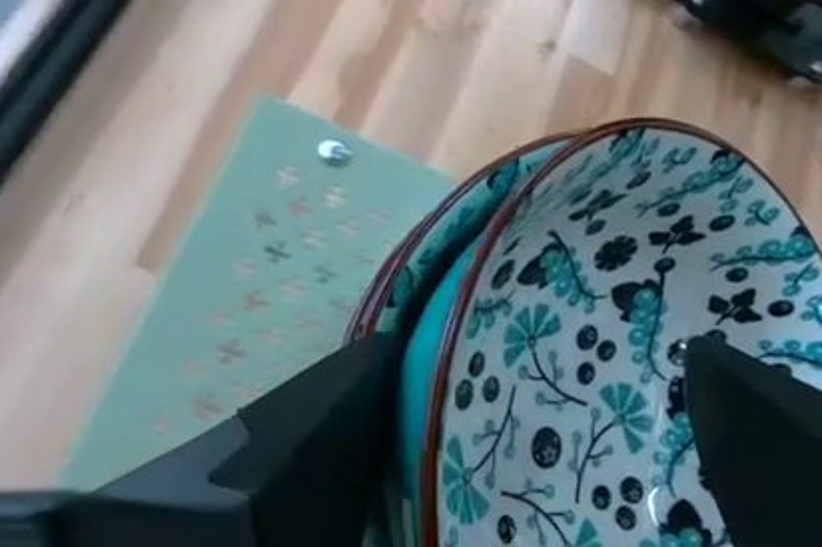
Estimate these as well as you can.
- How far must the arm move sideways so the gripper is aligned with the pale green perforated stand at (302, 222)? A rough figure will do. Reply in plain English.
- That's 7 cm left.
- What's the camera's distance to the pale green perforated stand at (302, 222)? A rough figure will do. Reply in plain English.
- 20 cm or so.
